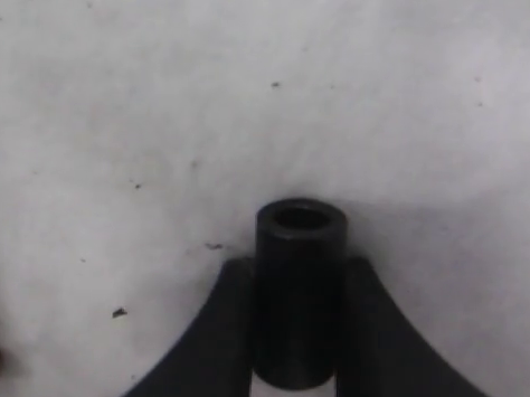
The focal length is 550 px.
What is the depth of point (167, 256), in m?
0.120
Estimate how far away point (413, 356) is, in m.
0.080
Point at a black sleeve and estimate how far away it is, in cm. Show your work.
Pixel: (301, 293)
Opposite edges: (292, 390), (303, 198)
Size in pixels = sqrt((303 - 292)^2 + (390 - 198)^2) = 192 px
True size: about 3.7 cm
Depth = focal length * true size / size in pixels = 550 * 3.7 / 192 = 10.6 cm
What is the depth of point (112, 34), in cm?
10.4
